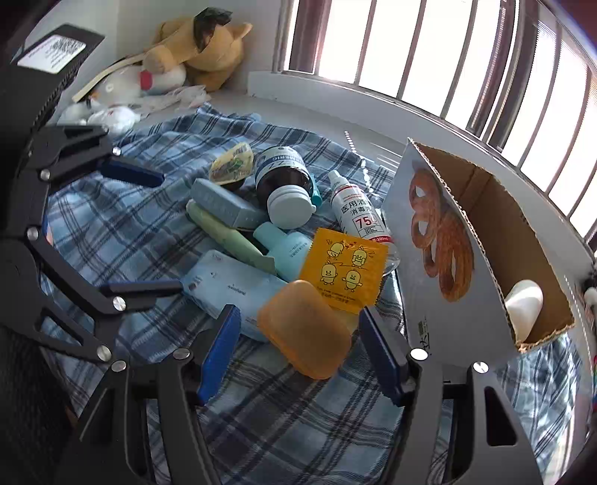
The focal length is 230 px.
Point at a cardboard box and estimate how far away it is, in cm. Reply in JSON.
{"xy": [484, 238], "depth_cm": 21.1}
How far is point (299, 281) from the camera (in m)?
0.138
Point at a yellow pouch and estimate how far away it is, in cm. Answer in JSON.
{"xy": [345, 266], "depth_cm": 16.3}
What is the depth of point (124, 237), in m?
0.185
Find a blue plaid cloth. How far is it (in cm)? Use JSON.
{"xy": [274, 425], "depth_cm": 10.7}
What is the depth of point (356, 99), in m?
0.458
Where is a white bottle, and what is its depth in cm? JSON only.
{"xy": [357, 218], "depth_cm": 19.3}
